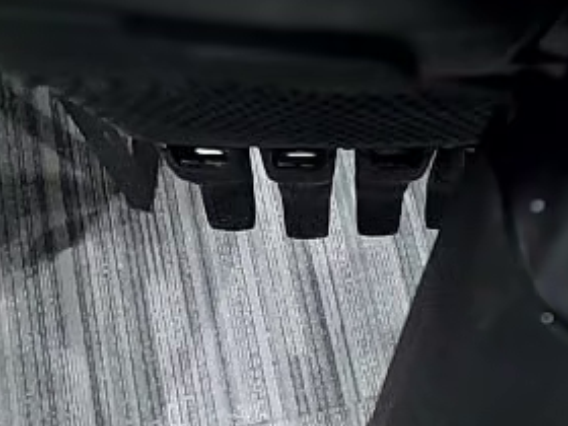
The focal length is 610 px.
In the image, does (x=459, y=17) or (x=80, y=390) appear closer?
(x=459, y=17)

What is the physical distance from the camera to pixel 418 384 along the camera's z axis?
63 millimetres

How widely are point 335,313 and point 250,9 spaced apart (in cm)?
59.9

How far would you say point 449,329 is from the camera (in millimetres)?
59

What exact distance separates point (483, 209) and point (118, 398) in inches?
24.18

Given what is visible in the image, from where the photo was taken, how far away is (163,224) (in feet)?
2.25

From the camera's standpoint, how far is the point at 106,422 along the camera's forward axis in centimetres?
60.6

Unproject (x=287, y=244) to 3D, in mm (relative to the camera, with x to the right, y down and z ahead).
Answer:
(4, 35, 670)

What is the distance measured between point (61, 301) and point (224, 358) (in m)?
0.17

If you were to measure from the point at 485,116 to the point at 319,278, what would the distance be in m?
0.59

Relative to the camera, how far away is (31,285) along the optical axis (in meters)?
0.66

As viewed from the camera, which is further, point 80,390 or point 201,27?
point 80,390

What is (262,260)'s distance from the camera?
66.5cm

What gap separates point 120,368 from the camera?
0.63 metres

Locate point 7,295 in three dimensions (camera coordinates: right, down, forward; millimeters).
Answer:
(-277, 86, 660)

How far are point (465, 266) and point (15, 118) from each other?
74.9 cm

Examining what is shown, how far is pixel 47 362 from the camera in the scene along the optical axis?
0.63 m

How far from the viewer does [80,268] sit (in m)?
0.67

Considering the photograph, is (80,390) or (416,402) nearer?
(416,402)

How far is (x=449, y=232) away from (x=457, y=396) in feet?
0.06

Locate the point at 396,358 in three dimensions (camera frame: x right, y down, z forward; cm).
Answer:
(1.3, 1.7, 7.0)
